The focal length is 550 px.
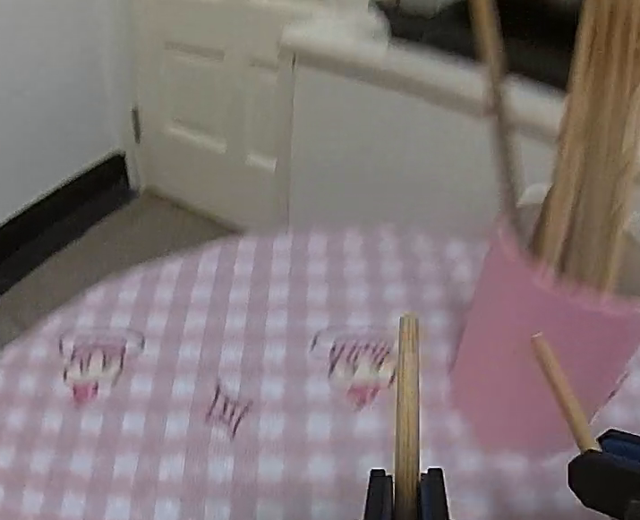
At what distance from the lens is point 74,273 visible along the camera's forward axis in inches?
56.07

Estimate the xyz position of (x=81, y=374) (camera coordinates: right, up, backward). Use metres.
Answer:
(-0.135, -0.058, -0.285)

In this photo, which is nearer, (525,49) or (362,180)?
(525,49)

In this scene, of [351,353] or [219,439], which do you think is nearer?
[219,439]

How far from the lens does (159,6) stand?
4.320ft

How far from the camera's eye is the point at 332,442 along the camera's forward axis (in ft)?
0.84

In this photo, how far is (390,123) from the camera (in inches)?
20.58

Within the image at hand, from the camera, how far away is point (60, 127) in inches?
58.43

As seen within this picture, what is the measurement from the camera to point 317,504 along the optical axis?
23.0 centimetres

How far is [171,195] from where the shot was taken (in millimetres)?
1692

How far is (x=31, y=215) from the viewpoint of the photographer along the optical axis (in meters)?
1.50

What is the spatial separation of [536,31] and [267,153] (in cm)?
92.6

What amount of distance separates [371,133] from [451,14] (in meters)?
0.15

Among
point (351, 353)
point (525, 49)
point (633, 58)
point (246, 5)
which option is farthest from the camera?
point (246, 5)

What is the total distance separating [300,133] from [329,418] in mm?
396

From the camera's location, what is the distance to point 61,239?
153.9cm

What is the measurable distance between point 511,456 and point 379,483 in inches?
6.73

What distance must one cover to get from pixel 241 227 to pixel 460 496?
1385 mm

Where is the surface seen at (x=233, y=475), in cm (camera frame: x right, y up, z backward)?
(-4.2, -9.8, -24.1)

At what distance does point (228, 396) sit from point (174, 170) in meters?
1.44

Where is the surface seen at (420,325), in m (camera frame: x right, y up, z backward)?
(0.059, -0.038, -0.319)

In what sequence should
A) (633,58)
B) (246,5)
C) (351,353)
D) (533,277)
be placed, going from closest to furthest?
1. (533,277)
2. (633,58)
3. (351,353)
4. (246,5)

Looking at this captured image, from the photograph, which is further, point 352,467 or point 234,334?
point 234,334
